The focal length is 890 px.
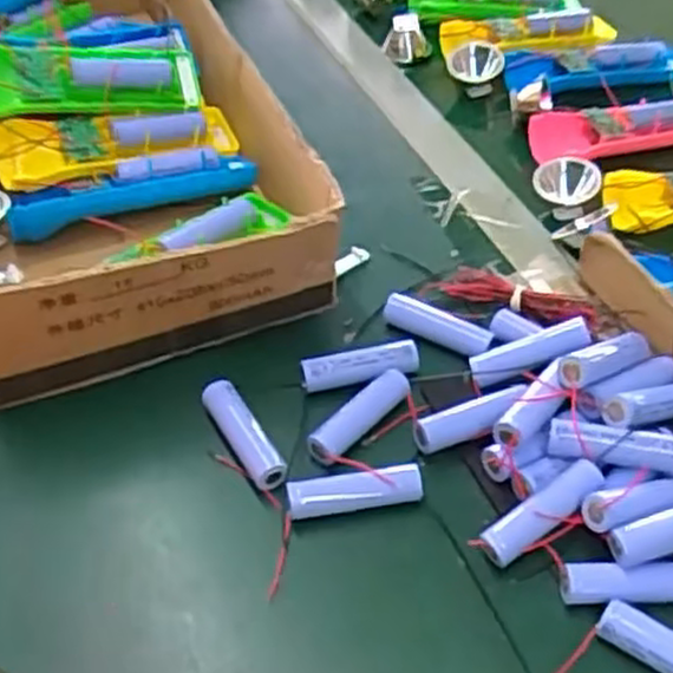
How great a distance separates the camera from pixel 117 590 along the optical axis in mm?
409

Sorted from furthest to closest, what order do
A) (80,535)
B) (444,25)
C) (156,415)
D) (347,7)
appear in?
(347,7)
(444,25)
(156,415)
(80,535)

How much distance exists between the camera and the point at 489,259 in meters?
0.58

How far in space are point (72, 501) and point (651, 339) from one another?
32.3 cm

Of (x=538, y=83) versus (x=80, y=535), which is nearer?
(x=80, y=535)

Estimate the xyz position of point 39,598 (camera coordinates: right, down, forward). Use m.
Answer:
(-0.135, 0.119, 0.403)

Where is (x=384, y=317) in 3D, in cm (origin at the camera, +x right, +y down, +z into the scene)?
(2.9, -1.1, 53.2)

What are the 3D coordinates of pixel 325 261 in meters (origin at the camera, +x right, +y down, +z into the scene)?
(-0.006, -0.042, 0.507)

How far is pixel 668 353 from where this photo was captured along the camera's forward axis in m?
0.49

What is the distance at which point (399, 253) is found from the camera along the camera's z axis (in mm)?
583

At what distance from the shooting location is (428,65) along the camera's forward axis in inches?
30.64

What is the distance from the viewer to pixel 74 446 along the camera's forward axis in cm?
46.9

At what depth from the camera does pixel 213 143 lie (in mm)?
615

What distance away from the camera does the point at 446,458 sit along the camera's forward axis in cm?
46.5

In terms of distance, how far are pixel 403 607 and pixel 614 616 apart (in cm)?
9.3

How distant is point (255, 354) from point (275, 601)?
0.15 meters

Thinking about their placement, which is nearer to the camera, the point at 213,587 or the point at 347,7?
the point at 213,587

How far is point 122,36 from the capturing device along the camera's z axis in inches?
25.50

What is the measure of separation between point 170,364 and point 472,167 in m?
0.28

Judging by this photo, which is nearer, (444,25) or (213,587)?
(213,587)

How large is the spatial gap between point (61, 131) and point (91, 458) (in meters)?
0.23

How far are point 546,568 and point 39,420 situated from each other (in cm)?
27.2

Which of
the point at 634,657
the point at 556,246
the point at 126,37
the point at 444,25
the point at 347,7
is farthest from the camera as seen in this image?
the point at 347,7
